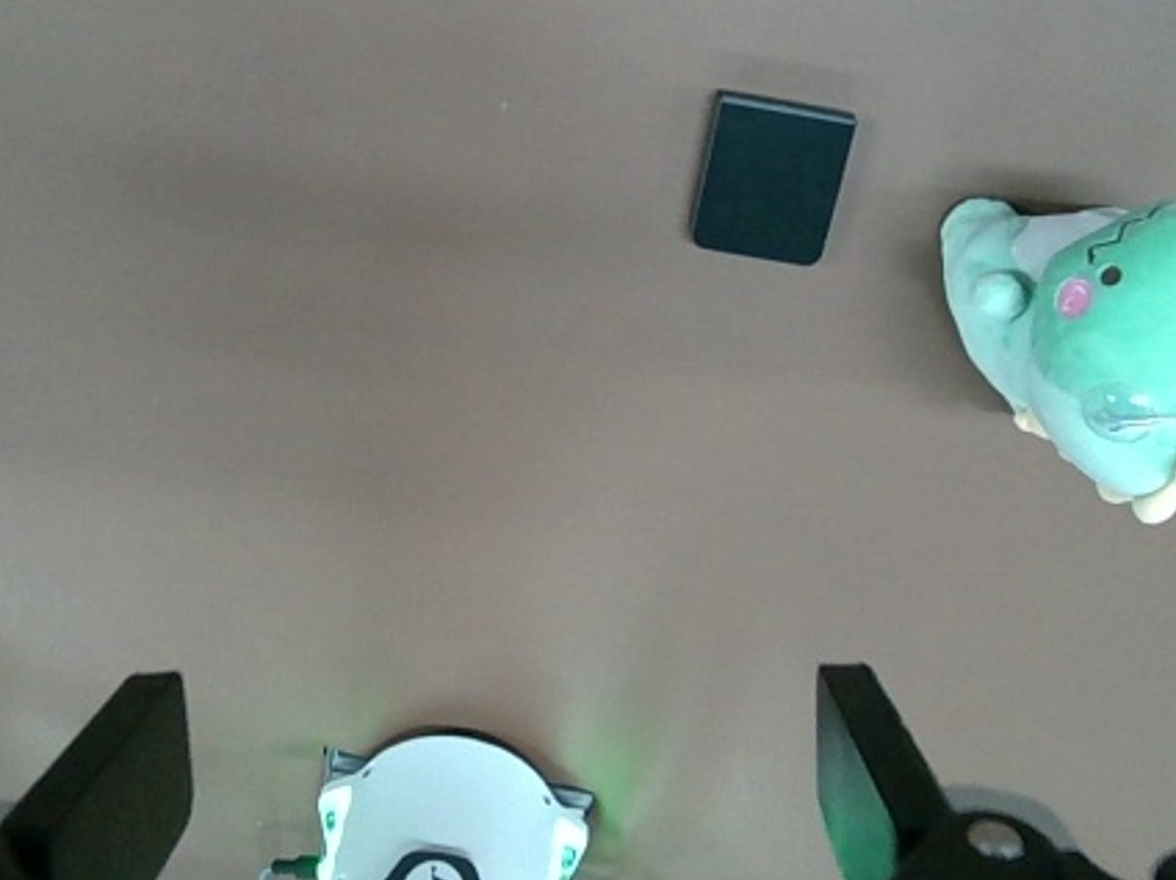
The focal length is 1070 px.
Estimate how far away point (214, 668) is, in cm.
71.5
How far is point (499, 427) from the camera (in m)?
0.64
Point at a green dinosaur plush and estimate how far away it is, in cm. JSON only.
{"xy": [1135, 336], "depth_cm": 41.5}
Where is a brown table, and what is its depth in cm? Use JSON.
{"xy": [184, 45], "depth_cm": 56.1}
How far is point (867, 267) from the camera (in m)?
0.58
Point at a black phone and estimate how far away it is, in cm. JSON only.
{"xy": [773, 175], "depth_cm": 56.3}
